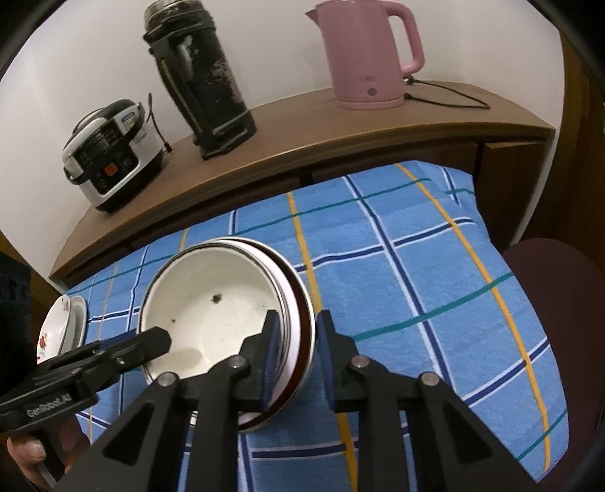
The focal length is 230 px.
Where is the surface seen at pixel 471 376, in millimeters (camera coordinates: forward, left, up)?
(118, -131, -88)

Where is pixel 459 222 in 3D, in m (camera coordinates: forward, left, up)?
(0.200, -0.176, 0.038)

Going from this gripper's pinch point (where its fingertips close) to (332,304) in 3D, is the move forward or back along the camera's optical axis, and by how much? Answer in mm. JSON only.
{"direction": "forward", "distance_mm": 59}

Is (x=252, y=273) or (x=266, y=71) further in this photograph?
(x=266, y=71)

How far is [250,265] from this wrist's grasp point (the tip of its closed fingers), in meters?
0.05

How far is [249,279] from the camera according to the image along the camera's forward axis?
154 mm

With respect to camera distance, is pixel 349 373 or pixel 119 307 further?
pixel 119 307

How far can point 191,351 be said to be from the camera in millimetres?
146

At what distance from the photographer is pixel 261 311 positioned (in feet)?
0.50

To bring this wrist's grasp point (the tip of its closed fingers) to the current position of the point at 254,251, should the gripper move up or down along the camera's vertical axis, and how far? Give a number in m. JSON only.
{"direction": "up", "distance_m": 0.041}

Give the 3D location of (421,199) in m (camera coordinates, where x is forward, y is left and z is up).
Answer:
(0.233, -0.146, 0.068)

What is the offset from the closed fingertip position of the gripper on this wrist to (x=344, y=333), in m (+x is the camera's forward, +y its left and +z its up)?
(0.041, -0.037, -0.021)

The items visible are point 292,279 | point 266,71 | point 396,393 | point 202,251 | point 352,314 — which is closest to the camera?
point 396,393

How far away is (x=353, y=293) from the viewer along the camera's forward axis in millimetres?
190

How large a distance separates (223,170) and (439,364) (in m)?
0.34

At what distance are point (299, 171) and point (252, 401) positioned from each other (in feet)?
1.01

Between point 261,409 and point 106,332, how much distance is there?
0.31m

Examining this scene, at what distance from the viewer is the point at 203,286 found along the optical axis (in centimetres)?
15.9

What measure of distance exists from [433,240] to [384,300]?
8.5 cm

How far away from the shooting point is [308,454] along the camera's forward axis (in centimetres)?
11.8

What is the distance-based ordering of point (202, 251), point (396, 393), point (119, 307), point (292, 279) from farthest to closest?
1. point (119, 307)
2. point (202, 251)
3. point (292, 279)
4. point (396, 393)

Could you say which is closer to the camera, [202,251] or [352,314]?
[202,251]

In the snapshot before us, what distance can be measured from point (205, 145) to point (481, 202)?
1.871ft

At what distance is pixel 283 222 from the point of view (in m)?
0.27

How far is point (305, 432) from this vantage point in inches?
5.11

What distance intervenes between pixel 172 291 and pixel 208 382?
10.2 cm

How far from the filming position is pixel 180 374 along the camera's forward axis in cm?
12.6
